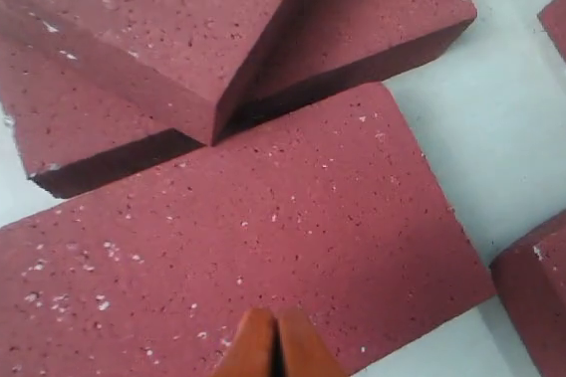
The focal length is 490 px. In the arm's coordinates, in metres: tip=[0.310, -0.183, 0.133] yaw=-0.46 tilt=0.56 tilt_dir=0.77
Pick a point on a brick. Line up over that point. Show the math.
Brick: at (543, 273)
Where the gripper would land: (230, 326)
Offset right in the picture ≈ 0.143 m
Offset up in the picture ≈ 0.024 m
Picture right, in the arm's axes = (cos(yaw), sin(yaw)) = (cos(-0.46), sin(-0.46)) = (0.896, -0.444)
Picture up, in the arm's axes = (-sin(yaw), cos(yaw)) = (0.444, 0.896)
Move = offset right × picture right + offset up × picture up = 0.143 × (0.896, -0.444) + 0.024 × (0.444, 0.896) = (0.139, -0.042) m
Target = tip + move = (0.310, -0.183) + (0.139, -0.042) = (0.449, -0.225) m
Distance to move = √(0.139² + (-0.042)²) = 0.145 m
Lined up before moving (within 0.02 m)? 0.145 ≥ 0.02, so no
